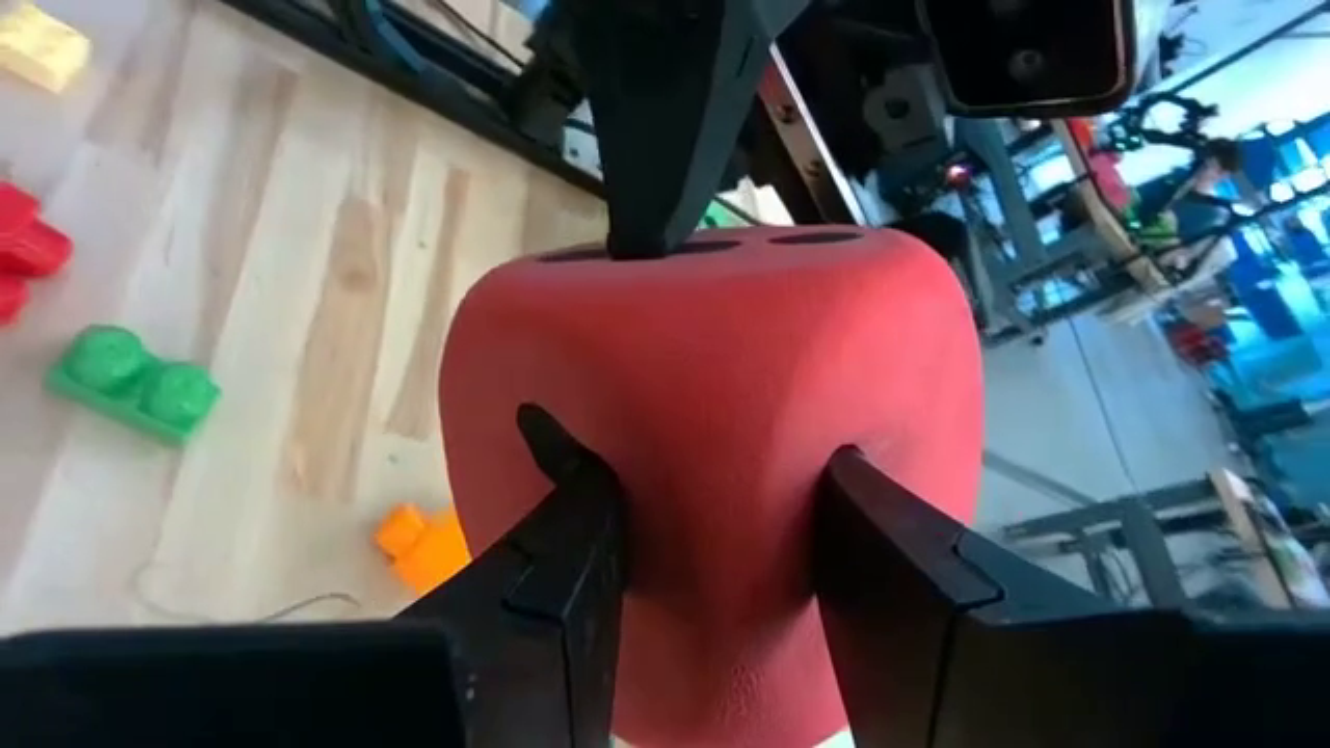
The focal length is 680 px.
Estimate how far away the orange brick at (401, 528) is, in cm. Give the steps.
Physical size ~ 2.7 cm
Endpoints: (384, 549), (418, 509)
Size in pixels = sqrt((418 - 384)**2 + (549 - 509)**2) = 52 px
Depth = focal length * physical size / size in pixels = 680 * 2.7 / 52 = 35.3 cm
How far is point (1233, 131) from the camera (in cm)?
285.9
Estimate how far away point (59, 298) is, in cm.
33.2
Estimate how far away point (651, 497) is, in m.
0.083
